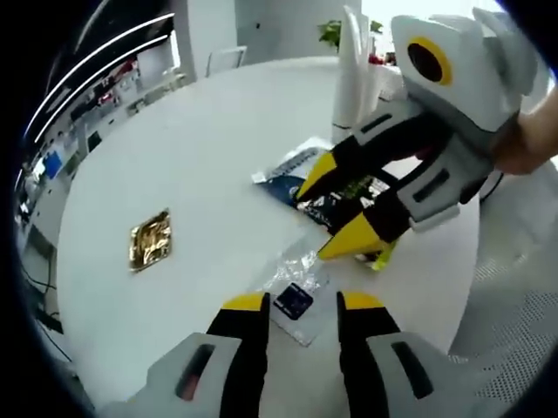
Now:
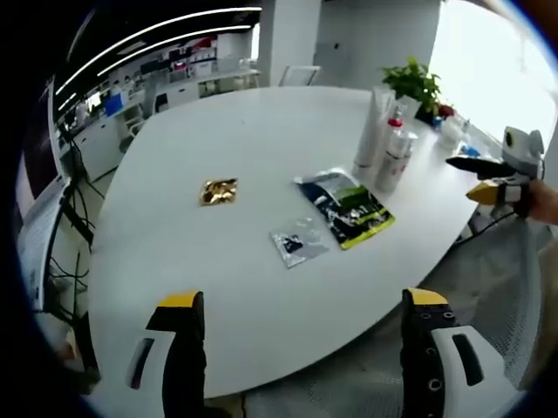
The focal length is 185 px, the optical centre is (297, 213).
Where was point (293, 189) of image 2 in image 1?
[255, 193]
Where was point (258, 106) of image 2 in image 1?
[185, 103]
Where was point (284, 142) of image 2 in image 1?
[223, 130]
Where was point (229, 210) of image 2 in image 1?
[170, 267]
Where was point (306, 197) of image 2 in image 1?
[280, 200]
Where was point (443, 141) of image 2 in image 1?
hidden
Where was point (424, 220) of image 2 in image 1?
hidden
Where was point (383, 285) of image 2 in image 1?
[442, 298]
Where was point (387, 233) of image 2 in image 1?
hidden
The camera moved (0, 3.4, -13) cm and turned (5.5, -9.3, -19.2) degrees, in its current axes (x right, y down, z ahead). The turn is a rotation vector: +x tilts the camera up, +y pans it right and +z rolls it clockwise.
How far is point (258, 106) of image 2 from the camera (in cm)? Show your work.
In image 1: (185, 103)
Lens distortion: too large to triangulate
Depth ~ 64.8 cm
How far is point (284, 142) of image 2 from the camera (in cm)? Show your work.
In image 1: (223, 130)
Lens distortion: too large to triangulate
Depth ~ 43.9 cm
